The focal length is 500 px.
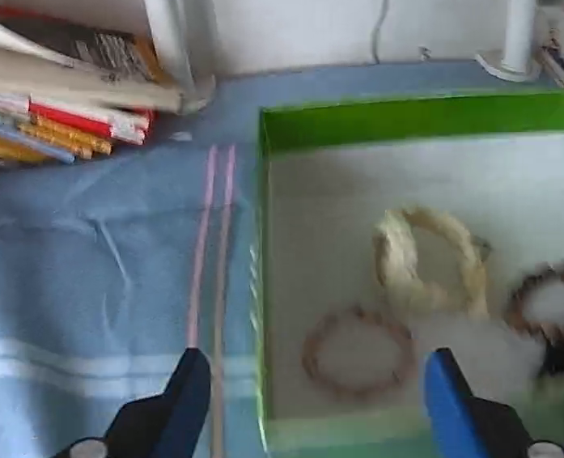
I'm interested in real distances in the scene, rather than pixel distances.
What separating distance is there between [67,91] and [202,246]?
17.2 centimetres

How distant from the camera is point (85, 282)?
12.14 inches

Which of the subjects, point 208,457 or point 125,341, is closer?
point 208,457

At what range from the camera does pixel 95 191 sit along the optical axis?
0.370m

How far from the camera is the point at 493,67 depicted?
47.0cm

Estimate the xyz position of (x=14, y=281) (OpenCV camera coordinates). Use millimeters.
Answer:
(-188, 36, 312)

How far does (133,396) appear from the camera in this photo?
24.5 cm

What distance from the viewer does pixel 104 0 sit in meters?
0.459

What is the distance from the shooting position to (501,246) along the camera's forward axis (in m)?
0.288

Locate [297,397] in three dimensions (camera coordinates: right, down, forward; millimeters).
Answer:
(7, 82, 232)

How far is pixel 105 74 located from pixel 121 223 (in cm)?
13.8

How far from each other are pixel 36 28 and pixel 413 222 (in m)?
0.387

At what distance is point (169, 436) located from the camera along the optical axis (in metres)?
0.085

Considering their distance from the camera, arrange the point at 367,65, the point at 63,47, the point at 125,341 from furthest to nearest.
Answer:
the point at 367,65 > the point at 63,47 > the point at 125,341

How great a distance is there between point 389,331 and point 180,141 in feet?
0.791

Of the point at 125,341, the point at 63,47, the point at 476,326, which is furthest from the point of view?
the point at 63,47

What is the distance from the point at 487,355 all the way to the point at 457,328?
0.073 ft

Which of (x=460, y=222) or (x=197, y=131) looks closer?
(x=460, y=222)

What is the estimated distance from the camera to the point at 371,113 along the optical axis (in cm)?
29.6

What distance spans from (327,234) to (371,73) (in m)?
0.265

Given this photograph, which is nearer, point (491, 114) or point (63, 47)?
point (491, 114)

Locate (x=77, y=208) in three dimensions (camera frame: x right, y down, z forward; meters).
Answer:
(-0.159, -0.016, 0.363)

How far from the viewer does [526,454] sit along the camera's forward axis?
7.0 cm
